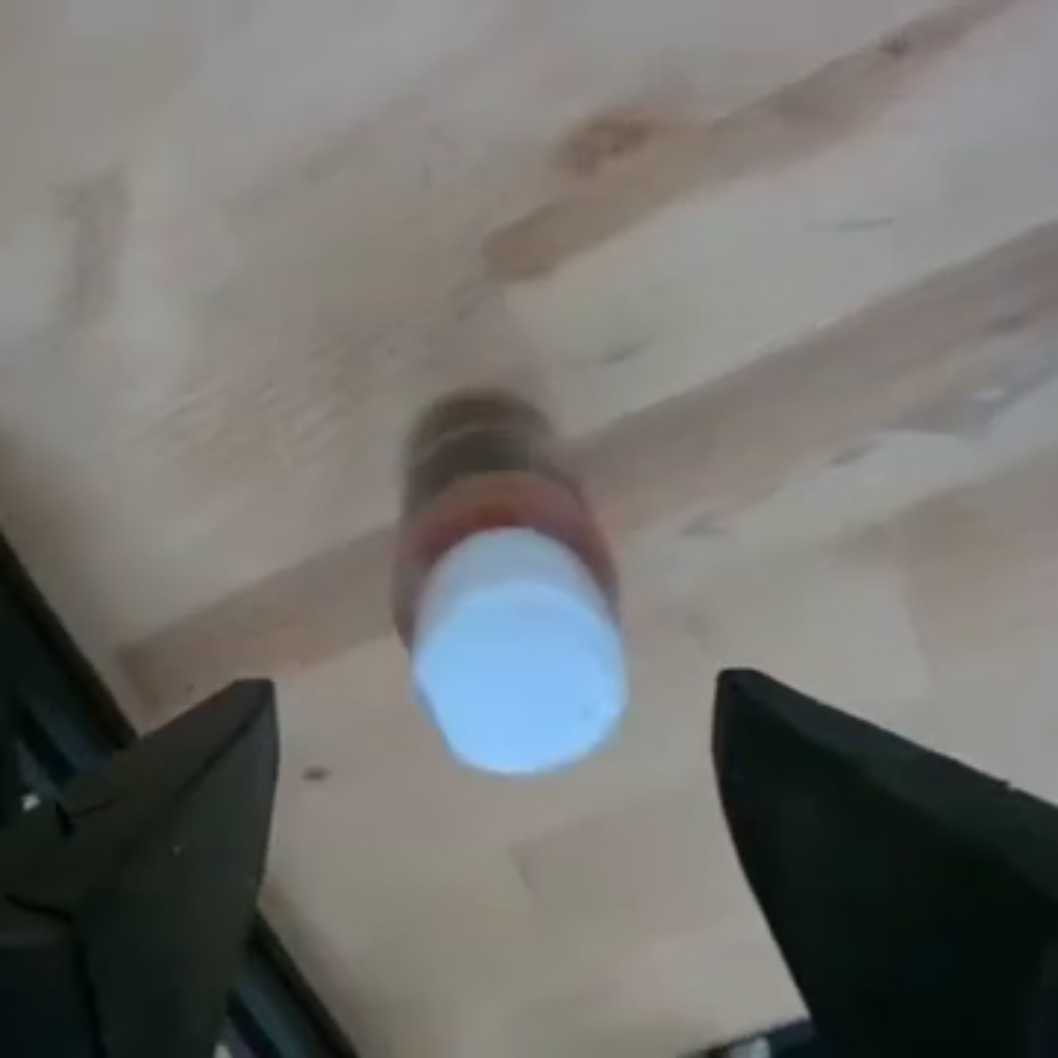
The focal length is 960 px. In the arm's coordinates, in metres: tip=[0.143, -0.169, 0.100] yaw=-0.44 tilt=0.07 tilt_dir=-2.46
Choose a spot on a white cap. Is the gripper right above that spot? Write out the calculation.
White cap: at (521, 680)
Going straight down, the gripper lands at: (485, 655)
Error right in the picture ~ 0.004 m
Error up in the picture ~ -0.004 m
Picture right, in the arm's axes = (cos(yaw), sin(yaw)) = (cos(-0.44), sin(-0.44)) = (0.905, -0.426)
Picture up, in the arm's axes = (-sin(yaw), cos(yaw)) = (0.426, 0.905)
Move = error right * picture right + error up * picture up = 0.004 * (0.905, -0.426) + (-0.004) * (0.426, 0.905) = (0.002, -0.005) m
Target = tip + move = (0.143, -0.169) + (0.002, -0.005) = (0.145, -0.174) m
Distance to move = sqrt(0.002**2 + (-0.005)**2) = 0.005 m
Lined up (within 0.02 m)? 0.005 < 0.02, so yes
